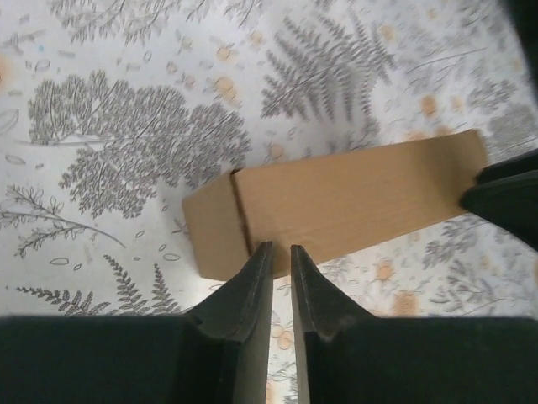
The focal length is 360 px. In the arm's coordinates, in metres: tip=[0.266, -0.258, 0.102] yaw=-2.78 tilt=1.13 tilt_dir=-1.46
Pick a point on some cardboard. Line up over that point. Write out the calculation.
Cardboard: at (334, 204)
Going straight down, the gripper lands at: (278, 252)
Error right in the picture: about 0.029 m
Error up in the picture: about 0.024 m
Picture right, in the arm's axes = (cos(yaw), sin(yaw)) = (cos(-2.78), sin(-2.78)) = (-0.935, -0.354)
Picture up, in the arm's axes = (-sin(yaw), cos(yaw)) = (0.354, -0.935)
Move = error right * picture right + error up * picture up = 0.029 * (-0.935, -0.354) + 0.024 * (0.354, -0.935) = (-0.019, -0.033) m
Target = tip + move = (0.266, -0.258) + (-0.019, -0.033) = (0.247, -0.291) m
Distance to move = sqrt((-0.019)^2 + (-0.033)^2) = 0.038 m
Lined up before moving (within 0.02 m)? 0.038 >= 0.02, so no
